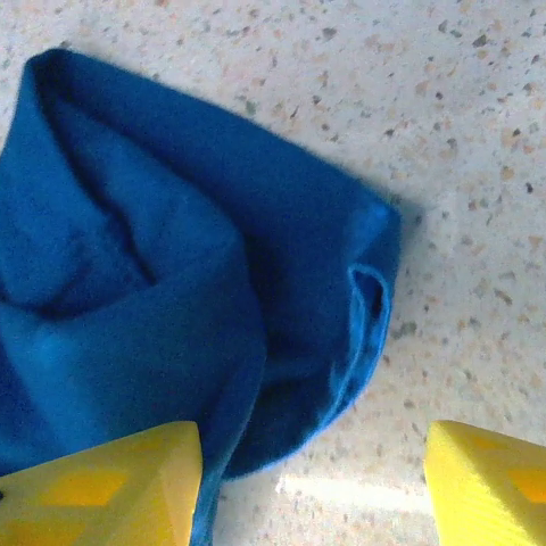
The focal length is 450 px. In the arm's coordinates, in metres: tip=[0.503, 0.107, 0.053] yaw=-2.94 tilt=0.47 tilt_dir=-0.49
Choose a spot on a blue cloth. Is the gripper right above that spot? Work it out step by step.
Blue cloth: at (185, 270)
Going straight down, the gripper lands at: (347, 394)
Gap right in the image ~ -0.032 m
Gap up in the image ~ 0.034 m
Image right, in the arm's axes = (cos(yaw), sin(yaw)) = (cos(-2.94), sin(-2.94)) = (-0.980, -0.200)
Image up, in the arm's axes = (-sin(yaw), cos(yaw)) = (0.200, -0.980)
Move = gap right * image right + gap up * image up = -0.032 * (-0.980, -0.200) + 0.034 * (0.200, -0.980) = (0.038, -0.027) m
New position = tip + move = (0.503, 0.107) + (0.038, -0.027) = (0.541, 0.080) m
Length of the move = sqrt(0.038**2 + (-0.027)**2) = 0.047 m
Lined up (within 0.02 m)? 0.047 >= 0.02, so no
